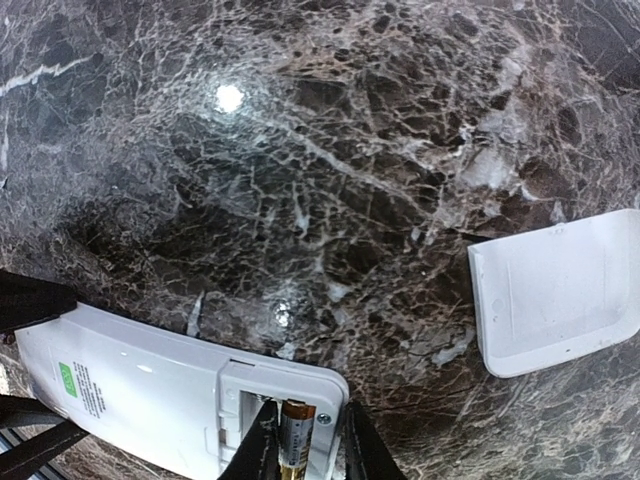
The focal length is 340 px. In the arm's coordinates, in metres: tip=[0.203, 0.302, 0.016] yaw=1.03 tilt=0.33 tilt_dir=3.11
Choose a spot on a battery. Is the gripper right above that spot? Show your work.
Battery: pixel (296, 415)
Spot straight below the gripper: (311, 414)
Gap right in the image ≈ -0.003 m
Gap up in the image ≈ 0.005 m
Image right, in the arm's axes = (cos(yaw), sin(yaw)) = (cos(1.03), sin(1.03)) = (0.515, 0.857)
Image up, in the arm's axes = (-sin(yaw), cos(yaw)) = (-0.857, 0.515)
Move = gap right · image right + gap up · image up = -0.003 · (0.515, 0.857) + 0.005 · (-0.857, 0.515) = (-0.006, 0.000) m
Target = tip + move = (0.203, 0.302) + (-0.006, 0.000) = (0.197, 0.302) m
Distance to move = √((-0.006)² + 0.000²) = 0.006 m
Lined up (within 0.02 m)? 0.006 < 0.02, so yes
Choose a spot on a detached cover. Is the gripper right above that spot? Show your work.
Detached cover: pixel (556, 287)
Spot straight below the gripper: (311, 414)
Gap right in the image ≈ 0.066 m
Gap up in the image ≈ 0.041 m
Image right, in the arm's axes = (cos(yaw), sin(yaw)) = (cos(1.03), sin(1.03)) = (0.515, 0.857)
Image up, in the arm's axes = (-sin(yaw), cos(yaw)) = (-0.857, 0.515)
Move = gap right · image right + gap up · image up = 0.066 · (0.515, 0.857) + 0.041 · (-0.857, 0.515) = (-0.001, 0.078) m
Target = tip + move = (0.203, 0.302) + (-0.001, 0.078) = (0.202, 0.380) m
Distance to move = √((-0.001)² + 0.078²) = 0.078 m
Lined up (within 0.02 m)? 0.078 ≥ 0.02, so no
